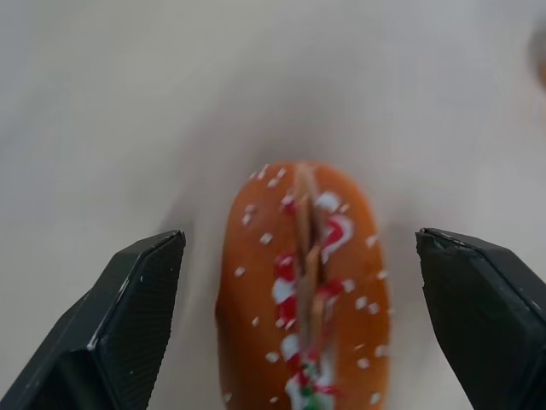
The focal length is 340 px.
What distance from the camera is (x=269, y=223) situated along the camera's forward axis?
0.284 ft

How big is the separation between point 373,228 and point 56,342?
0.078 m

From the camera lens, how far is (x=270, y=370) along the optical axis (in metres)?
0.075

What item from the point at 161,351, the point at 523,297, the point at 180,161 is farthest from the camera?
the point at 180,161

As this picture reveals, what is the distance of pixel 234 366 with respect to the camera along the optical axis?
0.265ft

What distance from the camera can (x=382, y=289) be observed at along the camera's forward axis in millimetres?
87

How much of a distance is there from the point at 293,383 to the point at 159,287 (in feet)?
0.124

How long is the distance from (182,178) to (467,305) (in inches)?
3.80

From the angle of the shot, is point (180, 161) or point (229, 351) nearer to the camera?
point (229, 351)

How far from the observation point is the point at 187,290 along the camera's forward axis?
0.104m

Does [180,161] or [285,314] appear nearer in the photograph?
[285,314]

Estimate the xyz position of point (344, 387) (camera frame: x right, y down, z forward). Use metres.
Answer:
(0.017, 0.042, 0.077)

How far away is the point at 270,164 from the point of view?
12.8 centimetres

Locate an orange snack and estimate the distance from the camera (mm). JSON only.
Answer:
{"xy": [303, 291], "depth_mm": 78}

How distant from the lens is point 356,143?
13.3cm

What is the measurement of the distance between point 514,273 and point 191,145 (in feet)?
0.352

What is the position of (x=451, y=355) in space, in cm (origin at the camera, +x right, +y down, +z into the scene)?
(4.3, 3.6, 7.9)

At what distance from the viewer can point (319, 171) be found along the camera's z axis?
9.5 cm
